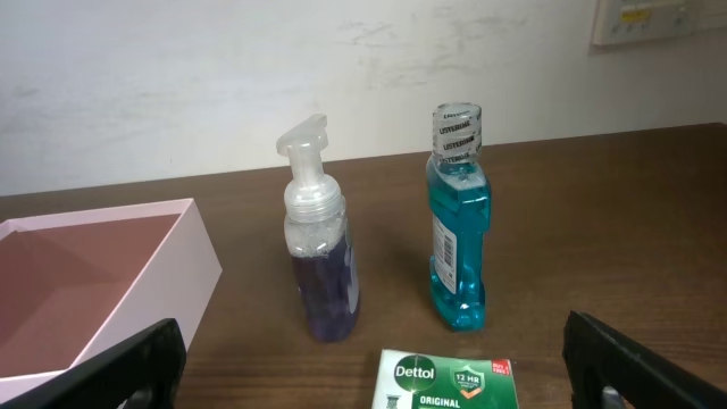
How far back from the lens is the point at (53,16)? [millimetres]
532

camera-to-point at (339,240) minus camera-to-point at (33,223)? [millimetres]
-97

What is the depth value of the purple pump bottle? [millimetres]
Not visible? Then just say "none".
257

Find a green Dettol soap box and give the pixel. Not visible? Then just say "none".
(446,381)

